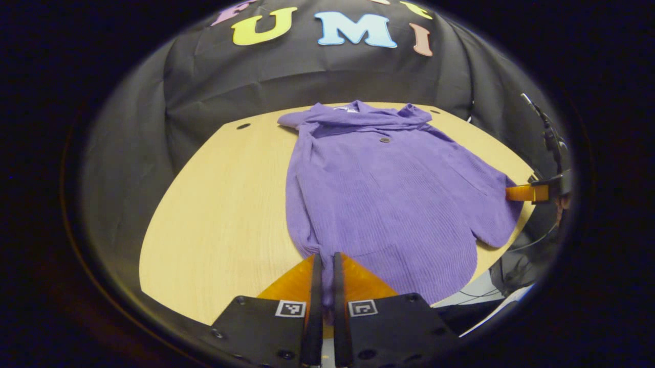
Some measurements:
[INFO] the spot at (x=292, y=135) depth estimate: 41.4 cm.
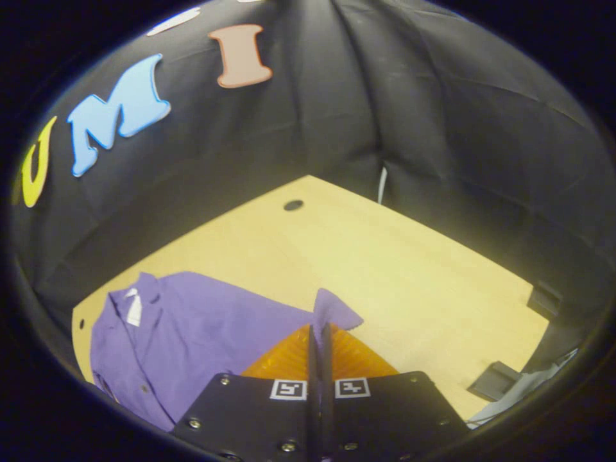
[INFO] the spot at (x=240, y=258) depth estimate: 38.0 cm.
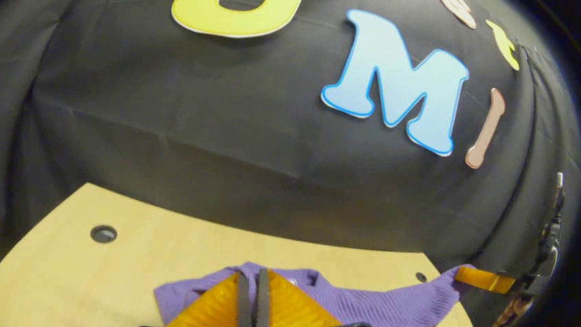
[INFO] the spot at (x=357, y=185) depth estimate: 52.0 cm.
